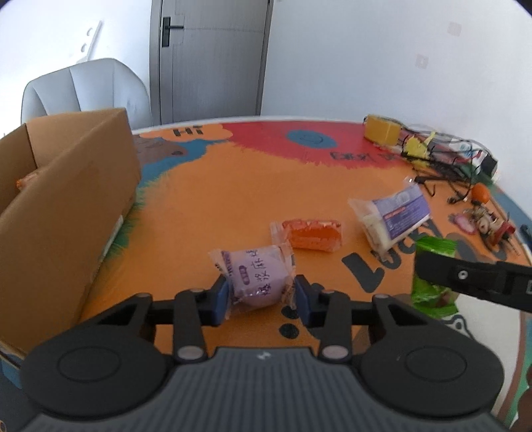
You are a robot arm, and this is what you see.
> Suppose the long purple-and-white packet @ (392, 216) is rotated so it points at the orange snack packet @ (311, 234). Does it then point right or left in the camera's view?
left
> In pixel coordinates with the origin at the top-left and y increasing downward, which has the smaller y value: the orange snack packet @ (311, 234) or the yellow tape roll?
the yellow tape roll
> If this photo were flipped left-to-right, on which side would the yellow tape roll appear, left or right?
left
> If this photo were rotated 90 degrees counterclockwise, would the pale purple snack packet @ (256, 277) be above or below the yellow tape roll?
below
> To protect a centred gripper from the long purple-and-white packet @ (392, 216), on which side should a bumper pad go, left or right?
right
